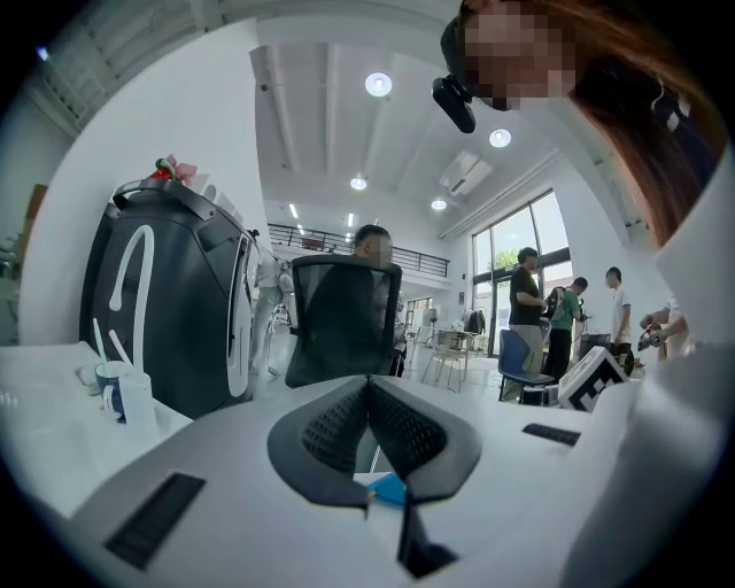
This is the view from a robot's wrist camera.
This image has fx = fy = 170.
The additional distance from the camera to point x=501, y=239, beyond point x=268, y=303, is 3.11 m.
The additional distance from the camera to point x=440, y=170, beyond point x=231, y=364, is 4.07 m.
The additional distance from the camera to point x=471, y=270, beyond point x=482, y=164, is 1.88 m.
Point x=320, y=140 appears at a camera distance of 4.41 m.
